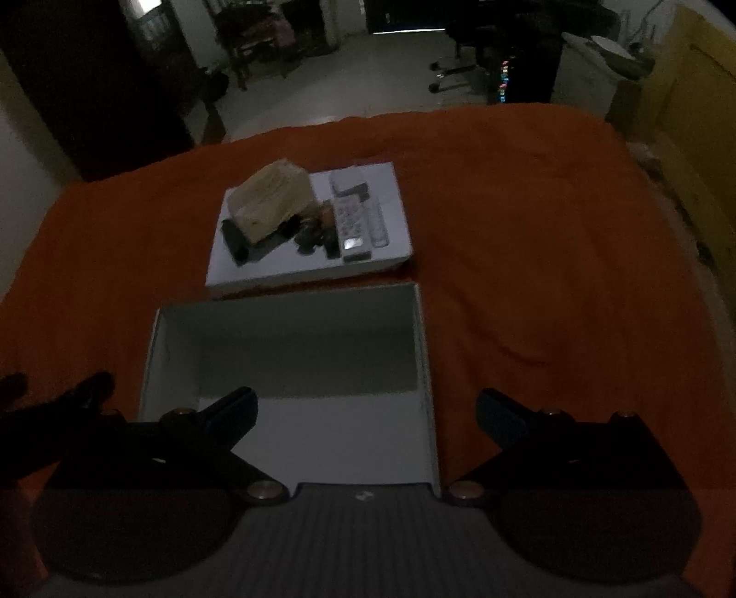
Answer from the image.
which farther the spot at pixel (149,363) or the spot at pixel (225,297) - The spot at pixel (225,297).
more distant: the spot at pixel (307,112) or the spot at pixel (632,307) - The spot at pixel (307,112).
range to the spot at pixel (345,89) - 177.3 cm.
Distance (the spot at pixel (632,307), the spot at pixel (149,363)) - 76.7 cm.
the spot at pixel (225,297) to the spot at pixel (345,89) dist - 181.8 cm.
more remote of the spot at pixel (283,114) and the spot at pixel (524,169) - The spot at pixel (283,114).
